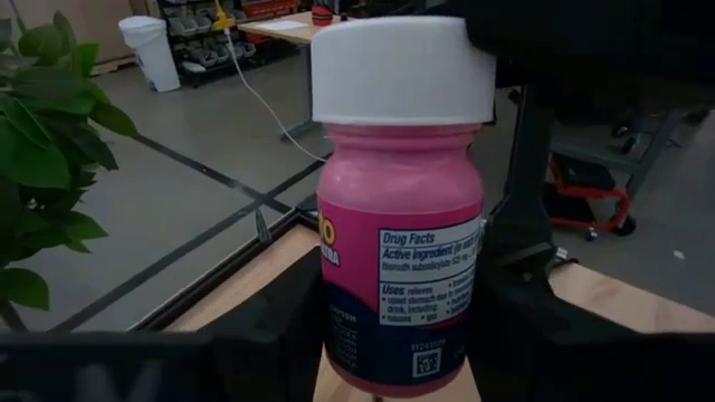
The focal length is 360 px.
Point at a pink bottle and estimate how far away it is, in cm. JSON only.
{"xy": [403, 78], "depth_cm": 6.2}
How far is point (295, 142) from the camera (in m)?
2.770
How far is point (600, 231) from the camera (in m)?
1.956
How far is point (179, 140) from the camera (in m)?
2.816
